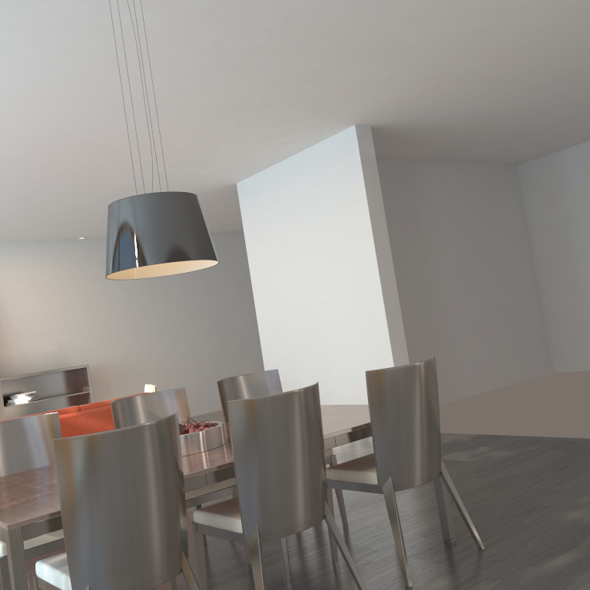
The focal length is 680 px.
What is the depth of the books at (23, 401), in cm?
961.0
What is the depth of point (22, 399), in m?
9.593
